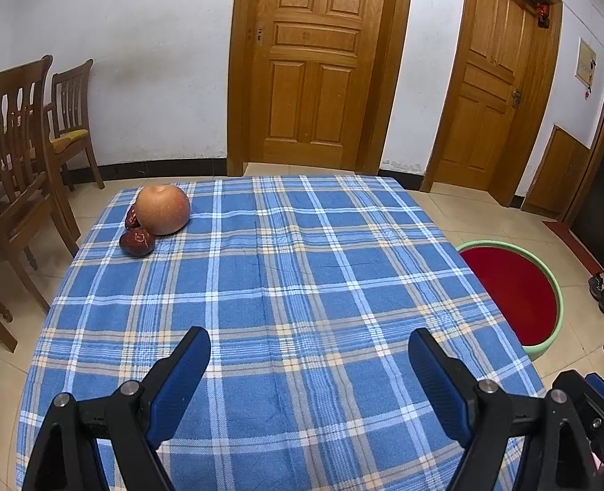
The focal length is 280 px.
The camera is separated from the point at (287, 427) by 17.5 cm.
In camera coordinates, the point at (326, 468) has a depth of 15.0 cm.
The distance from the camera to the point at (96, 295) exceeds that to the point at (380, 478) by 10.7 cm.
The point at (199, 334) appears at a camera distance of 10.1 cm.
